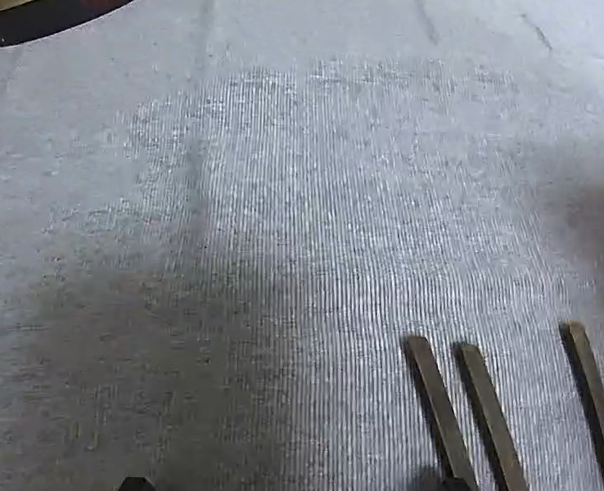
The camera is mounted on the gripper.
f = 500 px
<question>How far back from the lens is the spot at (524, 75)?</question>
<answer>220 millimeters.</answer>
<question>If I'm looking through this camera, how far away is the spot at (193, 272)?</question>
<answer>152 millimeters.</answer>
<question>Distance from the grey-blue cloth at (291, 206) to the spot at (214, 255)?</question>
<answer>31 millimeters.</answer>
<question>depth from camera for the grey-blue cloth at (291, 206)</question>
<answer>167 millimeters.</answer>
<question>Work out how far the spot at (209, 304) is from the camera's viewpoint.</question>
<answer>145 millimeters.</answer>
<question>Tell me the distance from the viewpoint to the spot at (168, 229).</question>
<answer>162 millimeters.</answer>
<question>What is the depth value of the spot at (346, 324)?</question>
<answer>141 millimeters.</answer>
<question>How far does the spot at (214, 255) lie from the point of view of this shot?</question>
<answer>156 millimeters.</answer>
